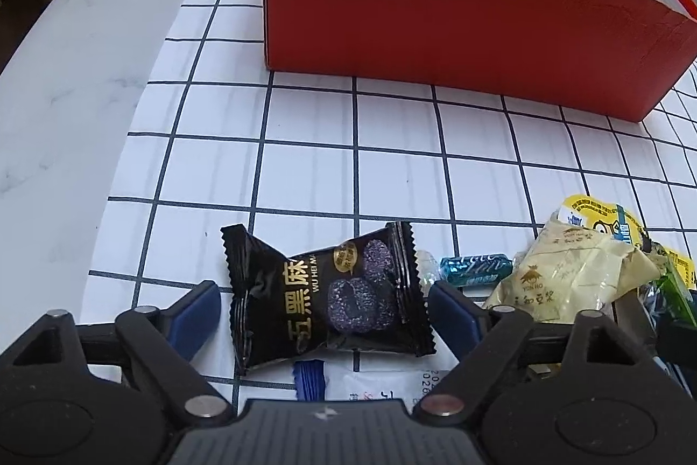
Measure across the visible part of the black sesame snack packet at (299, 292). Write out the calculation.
Physical span ≈ 6.8 cm
Edges: (232, 300), (419, 280)
Span in pixels = √((419 − 232)² + (300 − 280)²) = 188 px
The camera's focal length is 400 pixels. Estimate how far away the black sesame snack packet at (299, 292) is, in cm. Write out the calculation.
Depth = focal length × physical span / span in pixels = 400 × 6.8 / 188 = 14.5 cm
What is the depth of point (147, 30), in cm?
24.2
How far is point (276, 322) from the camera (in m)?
0.137
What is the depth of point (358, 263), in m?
0.144
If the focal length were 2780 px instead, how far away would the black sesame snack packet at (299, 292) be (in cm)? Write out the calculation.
Depth = focal length × physical span / span in pixels = 2780 × 6.8 / 188 = 100.6 cm
